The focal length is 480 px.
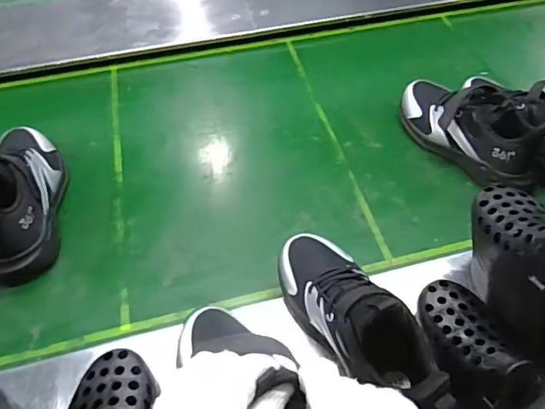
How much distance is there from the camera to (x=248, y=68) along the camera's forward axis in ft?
2.95

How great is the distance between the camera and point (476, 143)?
26.17 inches

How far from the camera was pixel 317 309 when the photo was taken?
18.66 inches

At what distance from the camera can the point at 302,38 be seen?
3.130 feet

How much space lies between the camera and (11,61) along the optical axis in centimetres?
94.2

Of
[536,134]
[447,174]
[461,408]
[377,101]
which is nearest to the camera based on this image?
[461,408]

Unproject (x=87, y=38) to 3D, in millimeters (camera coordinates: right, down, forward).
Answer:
(-368, -332, 978)

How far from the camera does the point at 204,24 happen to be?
977 mm

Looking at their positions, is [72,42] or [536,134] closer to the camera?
[536,134]

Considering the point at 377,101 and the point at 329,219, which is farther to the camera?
the point at 377,101

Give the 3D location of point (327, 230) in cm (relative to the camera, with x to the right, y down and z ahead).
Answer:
(7.5, 3.5, 64.4)

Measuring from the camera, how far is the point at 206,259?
64.4cm

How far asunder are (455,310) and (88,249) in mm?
458

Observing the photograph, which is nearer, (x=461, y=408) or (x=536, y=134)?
(x=461, y=408)

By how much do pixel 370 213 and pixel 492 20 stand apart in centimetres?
59.3

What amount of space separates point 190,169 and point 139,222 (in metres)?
0.12

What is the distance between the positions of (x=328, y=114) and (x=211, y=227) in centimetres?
29.6

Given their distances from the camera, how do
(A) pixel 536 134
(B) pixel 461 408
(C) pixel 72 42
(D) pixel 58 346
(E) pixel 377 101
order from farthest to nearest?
1. (C) pixel 72 42
2. (E) pixel 377 101
3. (A) pixel 536 134
4. (D) pixel 58 346
5. (B) pixel 461 408

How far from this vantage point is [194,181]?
2.360 feet

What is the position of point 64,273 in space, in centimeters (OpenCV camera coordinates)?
(-26.2, 8.7, 62.1)

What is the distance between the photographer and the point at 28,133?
74.0cm

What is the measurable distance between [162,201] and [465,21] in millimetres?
729

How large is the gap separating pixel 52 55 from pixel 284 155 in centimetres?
54.5
